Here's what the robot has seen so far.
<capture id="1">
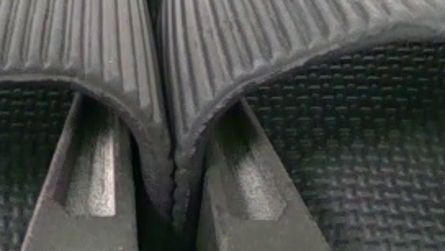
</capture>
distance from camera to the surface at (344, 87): 11 cm
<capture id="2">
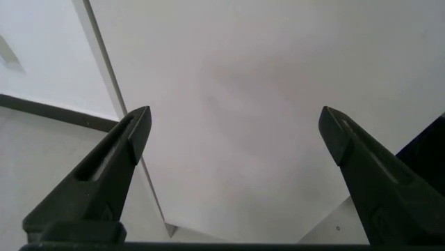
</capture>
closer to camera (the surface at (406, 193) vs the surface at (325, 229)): the surface at (406, 193)
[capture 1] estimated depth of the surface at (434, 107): 12 cm
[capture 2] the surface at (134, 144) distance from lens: 10 cm
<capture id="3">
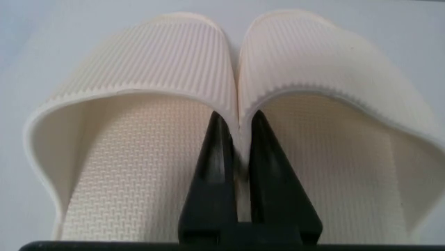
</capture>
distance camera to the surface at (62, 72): 20 cm
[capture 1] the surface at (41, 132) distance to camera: 9 cm
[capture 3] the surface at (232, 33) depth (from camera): 18 cm
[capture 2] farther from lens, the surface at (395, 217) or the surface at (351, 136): the surface at (351, 136)
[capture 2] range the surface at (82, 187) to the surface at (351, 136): 10 cm
